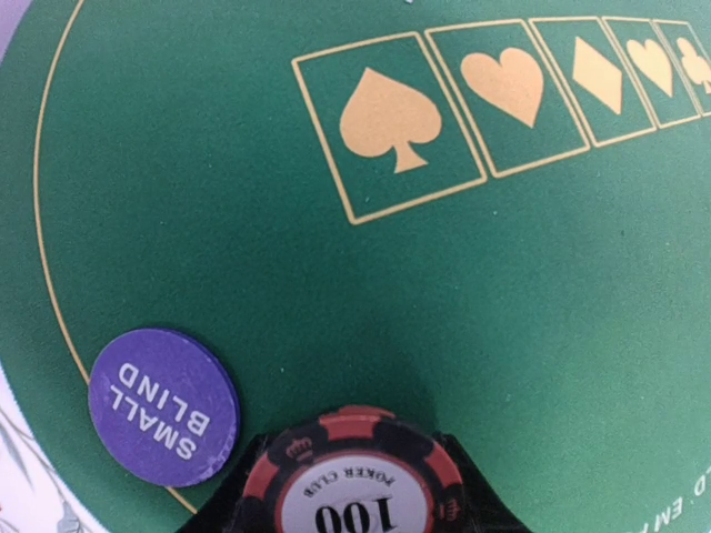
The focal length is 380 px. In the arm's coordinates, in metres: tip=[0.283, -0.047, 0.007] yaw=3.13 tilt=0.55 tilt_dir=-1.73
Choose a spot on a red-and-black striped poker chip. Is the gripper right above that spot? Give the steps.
Red-and-black striped poker chip: at (356, 472)
Where the gripper would land: (353, 453)
Offset right in the image ≈ -0.002 m
Offset up in the image ≈ 0.011 m (measured in the arm's xy plane; from this camera angle, the point appears below the landing spot)
Image right, in the arm's axes = (cos(yaw), sin(yaw)) = (cos(3.13), sin(3.13)) = (-1.000, 0.012)
Image up, in the arm's axes = (-sin(yaw), cos(yaw)) = (-0.012, -1.000)
Move = offset right × image right + offset up × image up = -0.002 × (-1.000, 0.012) + 0.011 × (-0.012, -1.000) = (0.002, -0.011) m
Target = tip + move = (0.283, -0.047) + (0.002, -0.011) = (0.285, -0.058) m
Length of the move = √(0.002² + (-0.011)²) = 0.011 m
Lined up (within 0.02 m)? 0.011 < 0.02, so yes
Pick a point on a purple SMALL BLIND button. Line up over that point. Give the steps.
Purple SMALL BLIND button: at (162, 405)
Where the gripper would land: (353, 453)
Offset right in the image ≈ -0.051 m
Offset up in the image ≈ 0.012 m
Image right, in the arm's axes = (cos(yaw), sin(yaw)) = (cos(3.13), sin(3.13)) = (-1.000, 0.012)
Image up, in the arm's axes = (-sin(yaw), cos(yaw)) = (-0.012, -1.000)
Move = offset right × image right + offset up × image up = -0.051 × (-1.000, 0.012) + 0.012 × (-0.012, -1.000) = (0.051, -0.013) m
Target = tip + move = (0.283, -0.047) + (0.051, -0.013) = (0.334, -0.060) m
Length of the move = √(0.051² + (-0.013)²) = 0.053 m
Already lined up (within 0.02 m)? 0.053 ≥ 0.02, so no
